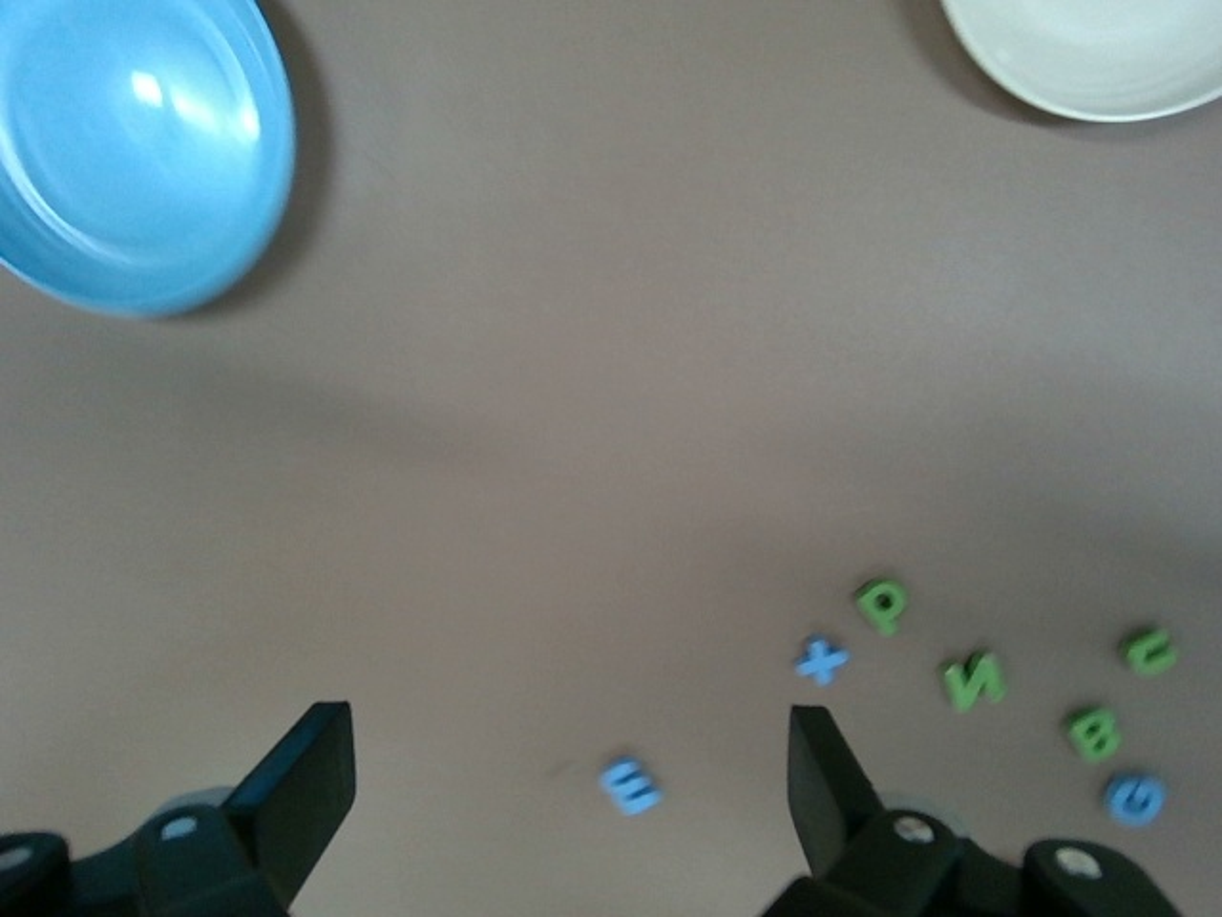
1. Using the wrist camera's axes, express the position of the blue plate at 146,109 relative to the small green letter at 881,600 as left/right, up/down and forward/back distances. (Unit: centimeters) Positive means right and up and forward.
[-40.9, 27.0, -6.3]
2. if the fingers only open to 1 centimeter, is the small green letter narrow enough for them?
nope
